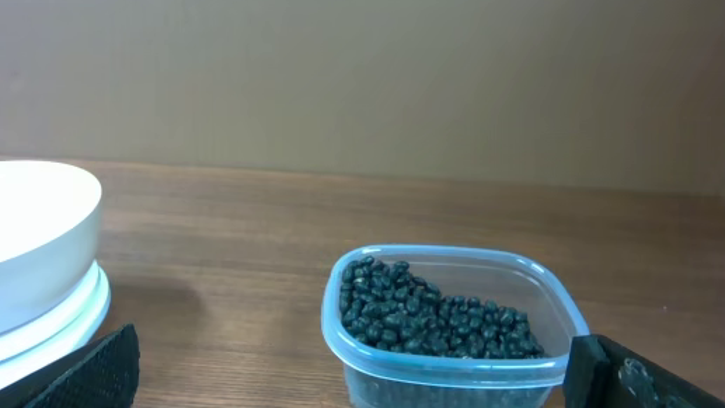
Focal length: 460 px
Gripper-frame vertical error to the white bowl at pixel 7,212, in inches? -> Down 3.9 in
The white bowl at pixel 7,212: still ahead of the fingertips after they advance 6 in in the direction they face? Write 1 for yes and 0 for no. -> 1
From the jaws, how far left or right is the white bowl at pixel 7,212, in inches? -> Left 11.4 in
